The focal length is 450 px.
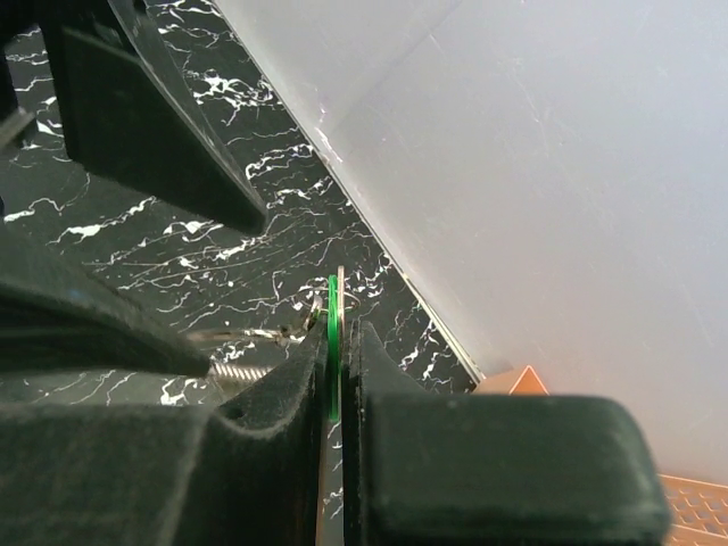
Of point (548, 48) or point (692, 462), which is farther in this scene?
point (692, 462)

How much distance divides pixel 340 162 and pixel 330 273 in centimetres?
20.1

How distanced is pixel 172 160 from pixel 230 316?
365mm

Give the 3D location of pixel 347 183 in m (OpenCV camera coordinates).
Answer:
(-0.027, -0.148, 0.708)

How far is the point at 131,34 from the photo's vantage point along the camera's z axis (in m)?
0.130

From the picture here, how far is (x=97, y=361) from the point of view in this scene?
0.438ft

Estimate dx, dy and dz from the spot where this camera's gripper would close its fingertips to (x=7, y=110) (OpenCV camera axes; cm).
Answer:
(-11.3, -7.3, 0.1)

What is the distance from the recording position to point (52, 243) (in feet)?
1.392

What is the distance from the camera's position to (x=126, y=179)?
16.8 centimetres

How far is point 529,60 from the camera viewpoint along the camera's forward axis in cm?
52.0

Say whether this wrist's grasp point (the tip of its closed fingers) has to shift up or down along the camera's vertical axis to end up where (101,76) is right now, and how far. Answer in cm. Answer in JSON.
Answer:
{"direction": "up", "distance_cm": 7.9}

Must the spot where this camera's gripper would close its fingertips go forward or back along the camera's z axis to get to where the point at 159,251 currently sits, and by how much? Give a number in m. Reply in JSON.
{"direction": "forward", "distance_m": 0.336}

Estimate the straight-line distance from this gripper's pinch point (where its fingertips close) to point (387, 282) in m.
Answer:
0.530

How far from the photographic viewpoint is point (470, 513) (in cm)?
2.9

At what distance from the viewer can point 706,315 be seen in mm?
519

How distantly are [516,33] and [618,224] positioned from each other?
0.256 meters

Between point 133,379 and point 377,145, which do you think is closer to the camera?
point 133,379

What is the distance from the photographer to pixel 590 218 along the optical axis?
0.553 metres

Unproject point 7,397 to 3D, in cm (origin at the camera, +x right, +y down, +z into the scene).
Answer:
(-29.1, 9.8, 36.1)

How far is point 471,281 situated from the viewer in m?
0.680

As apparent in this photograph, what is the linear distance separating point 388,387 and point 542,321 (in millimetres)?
614

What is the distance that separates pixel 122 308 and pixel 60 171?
436 mm

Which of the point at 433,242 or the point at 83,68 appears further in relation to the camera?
the point at 433,242

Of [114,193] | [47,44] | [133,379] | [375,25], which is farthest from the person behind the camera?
[375,25]

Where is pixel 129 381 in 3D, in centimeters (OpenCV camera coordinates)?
(-22.2, 9.8, 41.8)

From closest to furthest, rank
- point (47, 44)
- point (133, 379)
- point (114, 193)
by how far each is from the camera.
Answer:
1. point (47, 44)
2. point (133, 379)
3. point (114, 193)

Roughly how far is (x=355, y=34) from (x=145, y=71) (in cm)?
55.9
